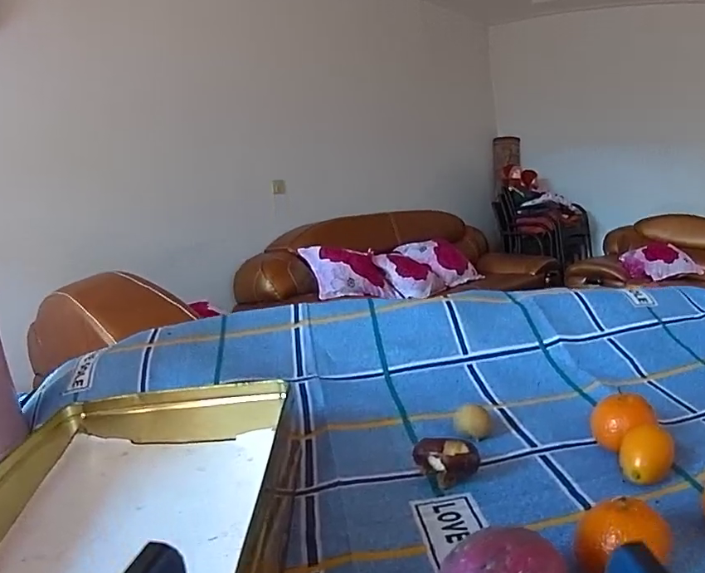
(1) Estimate the camera's range to the surface at x=546, y=190.
[A] 6.36 metres
[B] 4.39 metres
[C] 9.20 metres
Solution: B
(2) Estimate the camera's range to the surface at x=175, y=438.
[A] 0.37 metres
[B] 0.21 metres
Solution: A
(3) Estimate the camera's range to the surface at x=403, y=123.
[A] 6.46 metres
[B] 3.81 metres
Solution: B
(4) Estimate the camera's range to the surface at x=239, y=305.
[A] 2.84 metres
[B] 1.33 metres
Solution: A
(5) Estimate the camera's range to the surface at x=600, y=243.
[A] 4.09 metres
[B] 2.71 metres
Solution: A
(6) Estimate the camera's range to the surface at x=114, y=441.
[A] 0.37 metres
[B] 1.08 metres
[C] 0.53 metres
[D] 0.76 metres
Solution: A
